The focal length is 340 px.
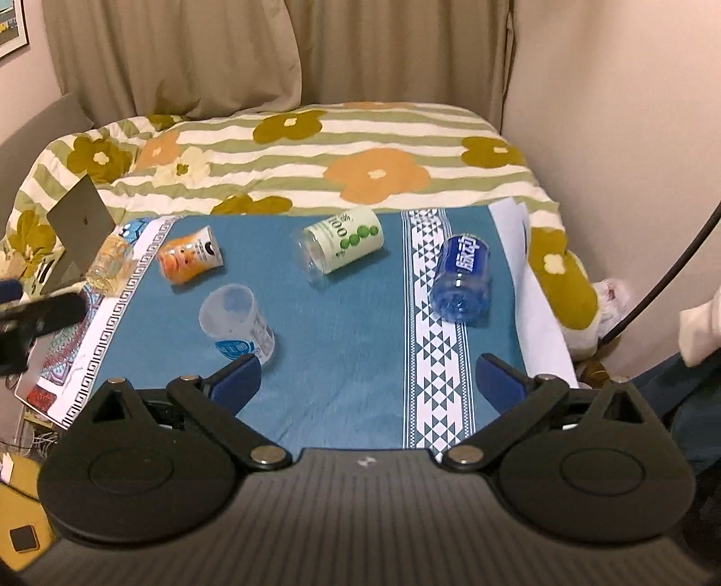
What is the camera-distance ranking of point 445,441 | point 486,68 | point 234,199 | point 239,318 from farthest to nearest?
point 486,68
point 234,199
point 239,318
point 445,441

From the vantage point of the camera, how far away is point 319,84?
128.5 centimetres

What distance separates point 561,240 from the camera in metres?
0.615

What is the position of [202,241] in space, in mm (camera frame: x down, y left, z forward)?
(-50, 210, 395)

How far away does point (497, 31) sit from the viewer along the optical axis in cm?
101.3

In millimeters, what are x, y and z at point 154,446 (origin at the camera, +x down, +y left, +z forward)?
(33, 42, 51)

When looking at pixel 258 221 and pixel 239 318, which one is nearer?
pixel 239 318

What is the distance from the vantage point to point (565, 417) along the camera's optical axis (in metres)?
0.078

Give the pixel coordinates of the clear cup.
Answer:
[238,322]

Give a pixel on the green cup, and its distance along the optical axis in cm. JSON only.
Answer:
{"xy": [340, 246], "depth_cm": 39.0}

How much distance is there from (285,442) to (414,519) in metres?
0.285

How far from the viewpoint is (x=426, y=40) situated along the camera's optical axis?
1132 millimetres

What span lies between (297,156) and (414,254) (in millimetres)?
688

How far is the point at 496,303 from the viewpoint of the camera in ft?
1.271

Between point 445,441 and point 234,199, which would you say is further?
point 234,199

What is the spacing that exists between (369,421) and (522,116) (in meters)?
1.257

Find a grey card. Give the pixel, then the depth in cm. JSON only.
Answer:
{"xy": [81, 226], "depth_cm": 66.4}

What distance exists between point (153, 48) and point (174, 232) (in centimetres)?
128.1

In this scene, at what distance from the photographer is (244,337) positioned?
0.295m

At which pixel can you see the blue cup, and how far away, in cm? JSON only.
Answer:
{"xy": [463, 277], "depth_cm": 33.8}

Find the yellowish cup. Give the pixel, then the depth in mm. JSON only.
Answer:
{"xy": [109, 262], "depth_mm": 385}

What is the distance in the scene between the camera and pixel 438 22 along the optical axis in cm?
106.1
